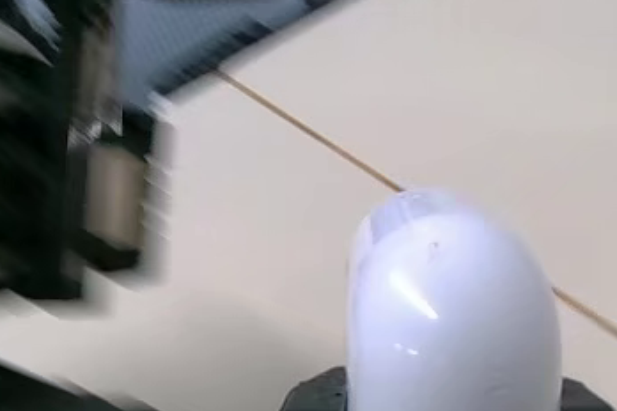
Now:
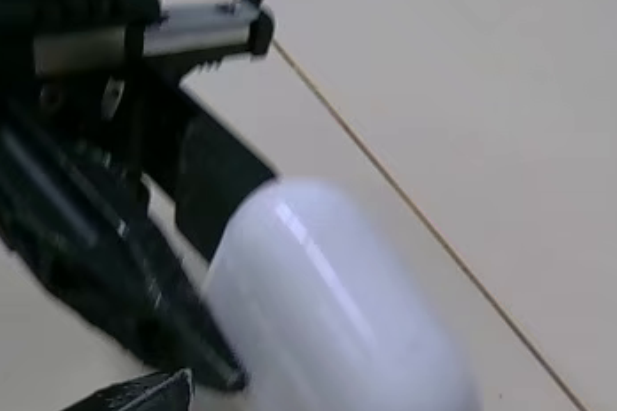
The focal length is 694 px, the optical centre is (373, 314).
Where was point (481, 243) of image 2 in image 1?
[571, 251]
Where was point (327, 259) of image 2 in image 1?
moved
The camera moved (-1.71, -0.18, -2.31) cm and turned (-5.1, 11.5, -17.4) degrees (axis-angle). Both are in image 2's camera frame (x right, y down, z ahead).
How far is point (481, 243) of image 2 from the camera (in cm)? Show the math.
In image 1: (571, 251)
Lens distortion: small
Without the rotation = (571, 251) rotated by (5.1, -11.5, 17.4) degrees = (448, 232)
Shift in x = 448 - 481 = -33 px
Pixels from centre = 448 - 373 = 75 px
Depth = (focal length × move right - pixels from centre × move ahead) / shift = (694 × (-1.71) - 75 × (-2.31)) / (-33) = (-1186.74 - (-173.25)) / (-33) = -1013.49 / (-33) = 30.7 cm
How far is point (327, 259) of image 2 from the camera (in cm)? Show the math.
In image 1: it moved, so can't triangulate
Depth ≈ 10.7 cm
